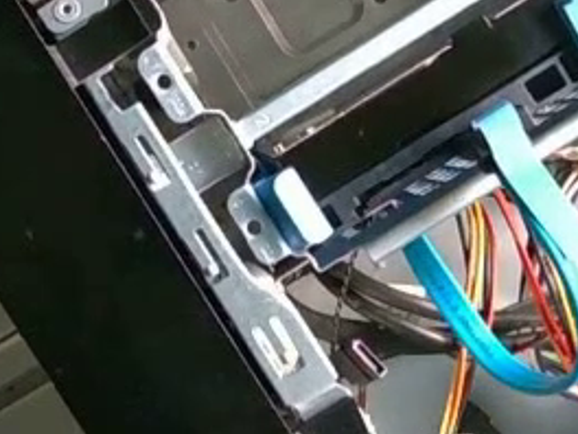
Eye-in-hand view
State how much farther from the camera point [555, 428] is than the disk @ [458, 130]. Approximately 16.3 centimetres.
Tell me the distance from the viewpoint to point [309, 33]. Close to 33.6 centimetres.
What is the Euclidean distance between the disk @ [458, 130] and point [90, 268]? Approximately 8.4 centimetres.
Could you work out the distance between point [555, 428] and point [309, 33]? Around 18.1 centimetres.
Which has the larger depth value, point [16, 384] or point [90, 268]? Point [16, 384], by depth.
